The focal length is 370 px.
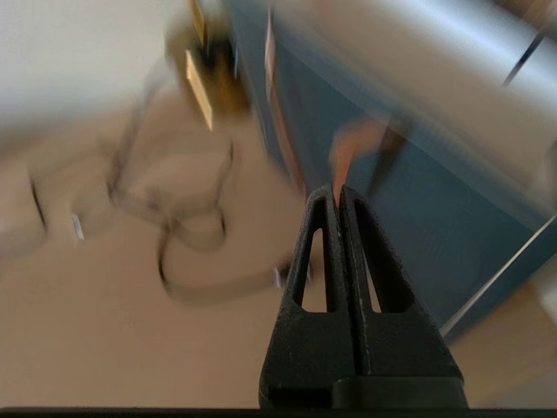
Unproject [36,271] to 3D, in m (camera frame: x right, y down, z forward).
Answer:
(-0.281, 0.073, 0.456)

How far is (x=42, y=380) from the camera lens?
40.5 centimetres

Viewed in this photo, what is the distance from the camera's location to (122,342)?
1.377 ft

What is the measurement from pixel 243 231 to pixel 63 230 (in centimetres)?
22.3

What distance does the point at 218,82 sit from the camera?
517 millimetres

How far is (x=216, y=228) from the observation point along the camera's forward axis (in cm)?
45.6

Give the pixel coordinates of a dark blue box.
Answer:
(425, 231)

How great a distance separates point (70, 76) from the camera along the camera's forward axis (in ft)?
1.832

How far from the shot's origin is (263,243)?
0.439 m

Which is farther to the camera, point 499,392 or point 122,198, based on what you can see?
point 122,198

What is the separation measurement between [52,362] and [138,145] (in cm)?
27.9

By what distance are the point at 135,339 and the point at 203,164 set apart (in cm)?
22.5

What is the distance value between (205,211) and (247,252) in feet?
0.253

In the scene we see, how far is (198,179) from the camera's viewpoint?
0.490 meters

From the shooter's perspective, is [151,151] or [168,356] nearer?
[168,356]

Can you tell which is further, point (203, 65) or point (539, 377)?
point (203, 65)

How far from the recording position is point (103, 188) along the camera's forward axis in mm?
500

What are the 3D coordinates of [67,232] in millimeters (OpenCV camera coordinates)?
(-257, 29, 475)
